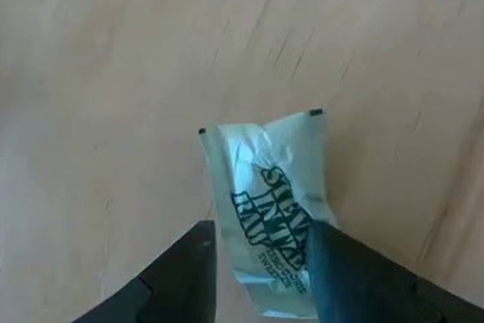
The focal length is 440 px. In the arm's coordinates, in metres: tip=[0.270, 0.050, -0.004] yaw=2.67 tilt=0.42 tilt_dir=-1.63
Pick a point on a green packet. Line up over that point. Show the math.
Green packet: at (264, 158)
Going straight down, the gripper lands at: (265, 240)
Offset right in the picture ~ 0.001 m
Offset up in the picture ~ 0.021 m
Picture right, in the arm's axes = (cos(yaw), sin(yaw)) = (cos(2.67), sin(2.67)) = (-0.891, 0.454)
Picture up, in the arm's axes = (-sin(yaw), cos(yaw)) = (-0.454, -0.891)
Move = offset right * picture right + offset up * picture up = 0.001 * (-0.891, 0.454) + 0.021 * (-0.454, -0.891) = (-0.010, -0.018) m
New position = tip + move = (0.270, 0.050) + (-0.010, -0.018) = (0.260, 0.032) m
Distance to move = sqrt((-0.010)**2 + (-0.018)**2) = 0.021 m
Lined up to begin with (within 0.02 m)? 0.021 >= 0.02, so no
